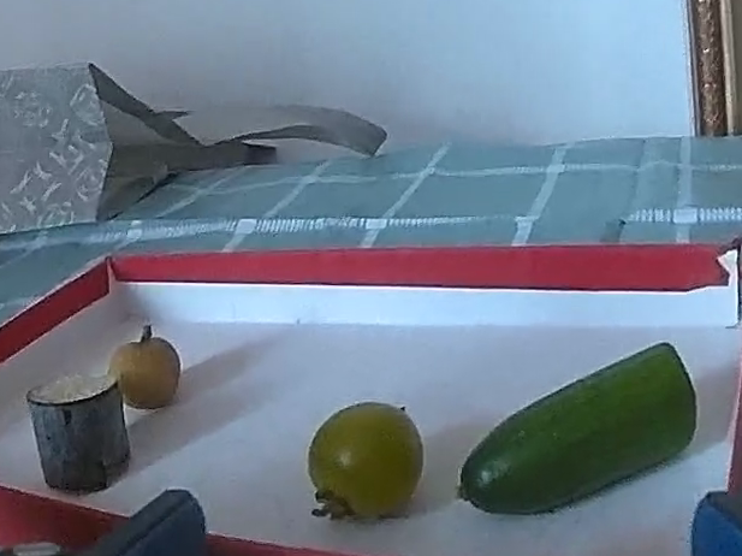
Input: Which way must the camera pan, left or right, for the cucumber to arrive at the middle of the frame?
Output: Right.
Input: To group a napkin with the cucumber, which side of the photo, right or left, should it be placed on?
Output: Right.
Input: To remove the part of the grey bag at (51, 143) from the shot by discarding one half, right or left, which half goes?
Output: Left.
